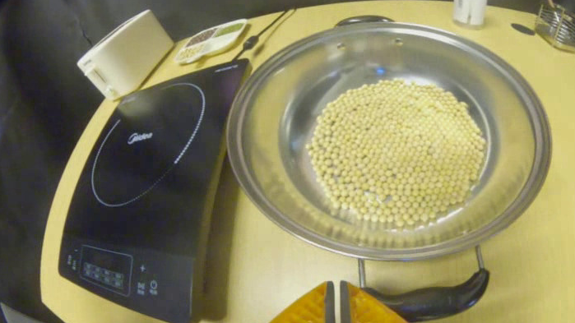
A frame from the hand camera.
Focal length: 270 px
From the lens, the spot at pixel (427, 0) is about 44.8 centimeters away.
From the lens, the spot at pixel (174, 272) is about 18.2 centimeters away.
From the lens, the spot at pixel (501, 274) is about 14.5 centimeters away.
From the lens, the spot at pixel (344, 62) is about 27.6 centimeters away.
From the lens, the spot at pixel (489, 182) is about 17.6 centimeters away.
